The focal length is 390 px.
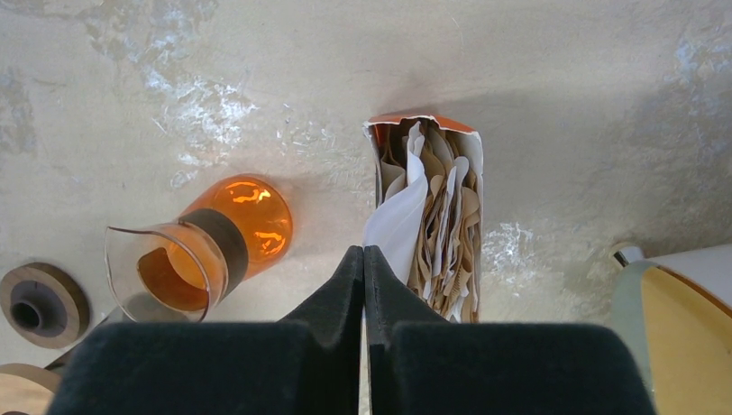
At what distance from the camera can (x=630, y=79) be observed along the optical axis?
282mm

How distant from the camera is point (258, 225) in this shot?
1.002 ft

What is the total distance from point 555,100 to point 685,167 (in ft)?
0.36

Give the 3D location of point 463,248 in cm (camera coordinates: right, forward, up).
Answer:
(4.9, 19.7, -2.1)

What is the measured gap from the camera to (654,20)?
0.27 metres

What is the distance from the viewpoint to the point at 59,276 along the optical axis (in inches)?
16.22

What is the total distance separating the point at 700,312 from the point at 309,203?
0.896ft

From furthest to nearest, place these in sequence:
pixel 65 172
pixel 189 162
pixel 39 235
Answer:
pixel 39 235, pixel 65 172, pixel 189 162

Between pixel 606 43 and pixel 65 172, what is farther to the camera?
pixel 65 172

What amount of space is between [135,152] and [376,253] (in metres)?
0.33

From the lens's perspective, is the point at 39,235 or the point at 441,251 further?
the point at 39,235

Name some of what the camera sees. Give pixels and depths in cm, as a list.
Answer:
- white filter (396, 225): 17.4 cm

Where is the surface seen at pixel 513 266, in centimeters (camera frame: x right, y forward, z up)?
(12.6, 33.4, -5.1)

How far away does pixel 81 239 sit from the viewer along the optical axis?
1.324 ft

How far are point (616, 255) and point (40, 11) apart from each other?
0.53m

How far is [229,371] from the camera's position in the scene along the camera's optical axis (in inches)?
1.25

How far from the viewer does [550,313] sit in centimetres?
33.9

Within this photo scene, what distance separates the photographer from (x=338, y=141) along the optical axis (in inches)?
13.03
